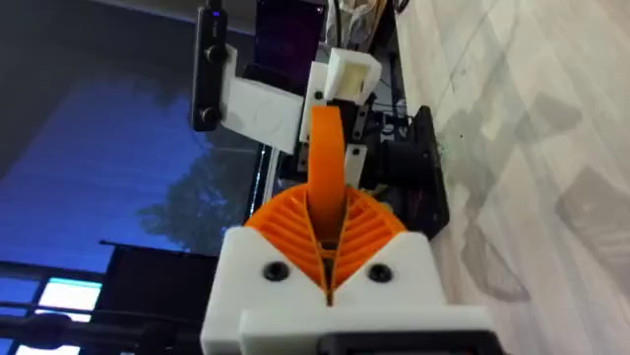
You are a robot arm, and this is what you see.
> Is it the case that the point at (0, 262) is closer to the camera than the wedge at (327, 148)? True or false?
false
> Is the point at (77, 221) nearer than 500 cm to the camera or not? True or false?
true
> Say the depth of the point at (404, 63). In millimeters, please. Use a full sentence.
The z-distance from the camera to the point at (404, 63) is 701 mm.
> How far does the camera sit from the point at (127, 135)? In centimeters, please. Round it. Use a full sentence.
From the viewpoint of this photo, the point at (127, 135) is 258 cm away.
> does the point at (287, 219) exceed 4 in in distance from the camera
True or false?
true
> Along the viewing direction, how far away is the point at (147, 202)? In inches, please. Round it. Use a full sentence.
The range from the camera to the point at (147, 202) is 94 in.
